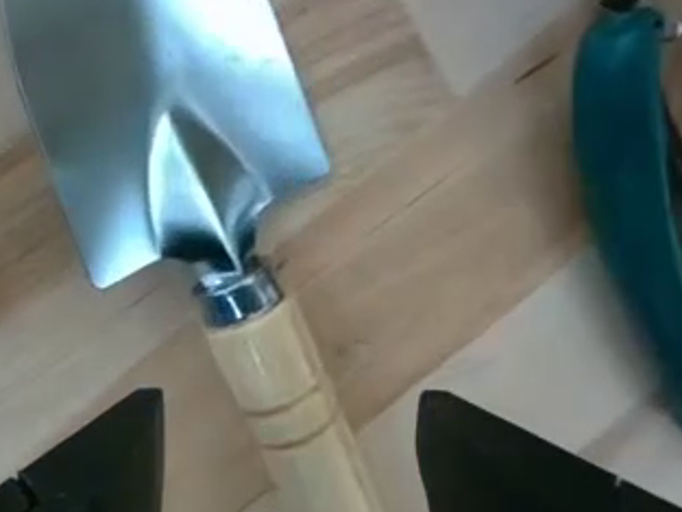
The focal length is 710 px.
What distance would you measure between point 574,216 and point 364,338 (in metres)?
0.048

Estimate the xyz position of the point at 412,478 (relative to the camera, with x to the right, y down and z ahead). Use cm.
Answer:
(1.5, 4.8, 15.4)

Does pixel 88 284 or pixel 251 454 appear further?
pixel 251 454

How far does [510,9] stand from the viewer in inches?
5.13

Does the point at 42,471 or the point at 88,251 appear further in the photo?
the point at 88,251

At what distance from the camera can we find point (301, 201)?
0.411ft

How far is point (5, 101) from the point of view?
4.00 inches

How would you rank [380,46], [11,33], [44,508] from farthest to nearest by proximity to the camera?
[380,46] → [11,33] → [44,508]

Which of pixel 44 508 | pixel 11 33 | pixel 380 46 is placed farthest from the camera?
pixel 380 46

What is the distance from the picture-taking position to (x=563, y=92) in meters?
0.139

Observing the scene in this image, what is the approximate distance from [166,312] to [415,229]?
0.049 metres

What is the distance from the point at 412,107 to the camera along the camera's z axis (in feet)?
0.422

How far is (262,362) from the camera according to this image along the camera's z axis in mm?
115

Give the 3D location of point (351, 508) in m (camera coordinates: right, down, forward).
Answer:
(0.002, 0.045, 0.126)

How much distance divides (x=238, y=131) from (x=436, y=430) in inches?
2.10

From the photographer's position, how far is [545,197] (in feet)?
0.474

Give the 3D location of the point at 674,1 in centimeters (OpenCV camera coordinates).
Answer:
(6.0, -4.7, 14.3)

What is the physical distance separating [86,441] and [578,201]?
107mm

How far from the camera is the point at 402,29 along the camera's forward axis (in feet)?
0.406

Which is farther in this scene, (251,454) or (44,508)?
(251,454)

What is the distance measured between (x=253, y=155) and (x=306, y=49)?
0.068 ft

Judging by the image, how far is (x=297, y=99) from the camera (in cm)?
11.3

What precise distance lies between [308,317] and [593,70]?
65 mm
